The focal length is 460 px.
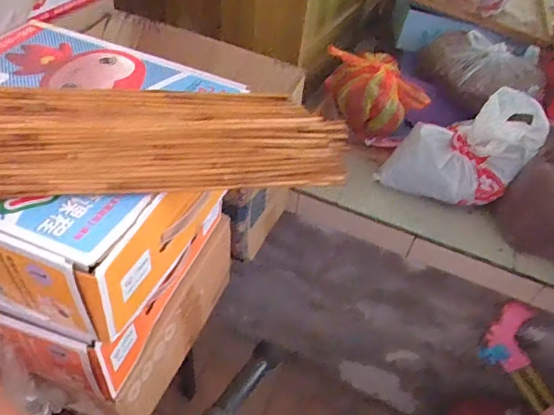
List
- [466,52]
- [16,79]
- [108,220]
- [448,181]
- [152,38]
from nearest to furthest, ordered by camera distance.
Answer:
[108,220] < [16,79] < [152,38] < [448,181] < [466,52]

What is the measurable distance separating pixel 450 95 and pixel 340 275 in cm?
50.8

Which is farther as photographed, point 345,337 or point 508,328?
point 345,337

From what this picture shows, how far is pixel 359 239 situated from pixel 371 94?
0.322 meters

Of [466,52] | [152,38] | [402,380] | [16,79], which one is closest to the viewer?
[16,79]

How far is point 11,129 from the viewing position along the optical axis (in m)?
0.364

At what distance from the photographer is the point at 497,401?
1.158m

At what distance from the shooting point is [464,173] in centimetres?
92.2

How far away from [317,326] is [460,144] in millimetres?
681

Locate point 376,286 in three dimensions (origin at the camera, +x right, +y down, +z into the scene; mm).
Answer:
(246, 195, 1136)

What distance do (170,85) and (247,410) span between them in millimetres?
1119

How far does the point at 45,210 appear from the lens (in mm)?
362

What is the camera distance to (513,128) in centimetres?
83.0

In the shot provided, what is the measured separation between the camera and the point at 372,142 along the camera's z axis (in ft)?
3.336

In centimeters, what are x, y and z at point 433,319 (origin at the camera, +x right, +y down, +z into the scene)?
(37.6, 27.0, 110.9)

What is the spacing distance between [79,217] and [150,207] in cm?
5.5

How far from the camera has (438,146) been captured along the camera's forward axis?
945 mm

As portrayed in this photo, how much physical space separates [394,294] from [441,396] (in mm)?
365

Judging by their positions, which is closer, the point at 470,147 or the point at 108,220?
the point at 108,220

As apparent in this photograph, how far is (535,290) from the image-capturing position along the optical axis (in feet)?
2.646

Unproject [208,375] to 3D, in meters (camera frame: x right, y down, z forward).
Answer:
(-0.202, 0.495, 1.357)

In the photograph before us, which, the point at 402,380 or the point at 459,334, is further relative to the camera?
the point at 402,380

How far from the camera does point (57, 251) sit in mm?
333
